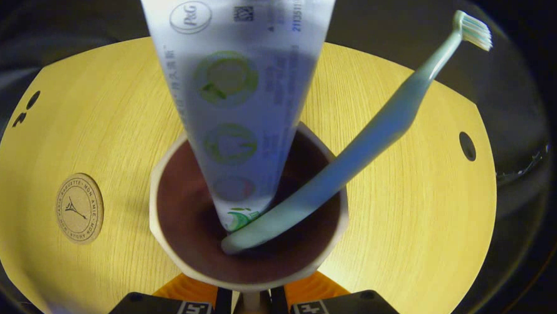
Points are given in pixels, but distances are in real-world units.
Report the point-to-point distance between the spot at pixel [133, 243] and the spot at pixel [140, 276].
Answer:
39 mm
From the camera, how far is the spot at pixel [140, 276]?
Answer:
123 mm
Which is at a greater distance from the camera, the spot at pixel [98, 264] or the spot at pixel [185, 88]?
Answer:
the spot at pixel [98, 264]
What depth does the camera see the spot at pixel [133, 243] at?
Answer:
134 mm
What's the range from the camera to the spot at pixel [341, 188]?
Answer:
83 mm
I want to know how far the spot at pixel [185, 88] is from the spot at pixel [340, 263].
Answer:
191 mm
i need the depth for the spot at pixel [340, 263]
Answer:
156 mm
